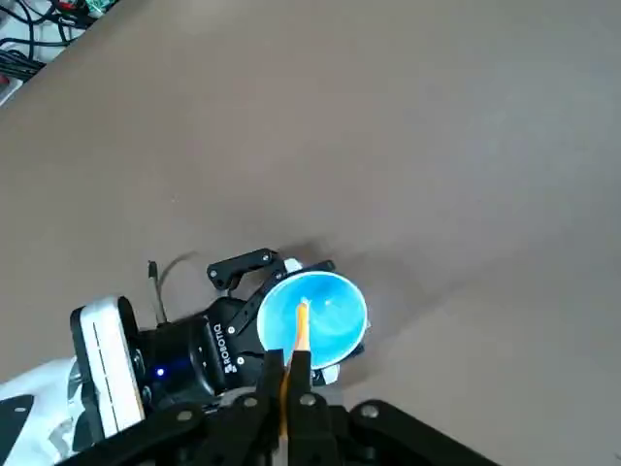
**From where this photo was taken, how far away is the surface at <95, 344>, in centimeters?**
24 cm

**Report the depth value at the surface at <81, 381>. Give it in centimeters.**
24 cm

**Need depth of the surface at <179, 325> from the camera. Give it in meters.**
0.31 m

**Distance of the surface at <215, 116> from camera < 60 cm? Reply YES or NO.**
YES

